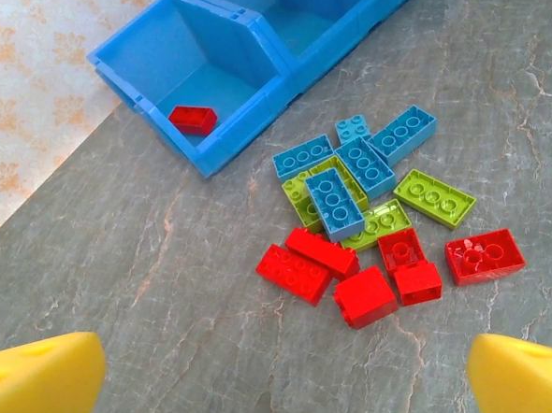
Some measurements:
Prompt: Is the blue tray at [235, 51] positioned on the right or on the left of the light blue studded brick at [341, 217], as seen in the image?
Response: Left

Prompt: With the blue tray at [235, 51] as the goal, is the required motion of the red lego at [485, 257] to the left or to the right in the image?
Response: Left

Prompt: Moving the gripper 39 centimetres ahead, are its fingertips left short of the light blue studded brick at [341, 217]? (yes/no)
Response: No

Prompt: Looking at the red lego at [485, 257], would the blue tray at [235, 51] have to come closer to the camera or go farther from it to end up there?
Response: Closer

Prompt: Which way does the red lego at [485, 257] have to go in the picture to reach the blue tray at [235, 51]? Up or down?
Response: Up

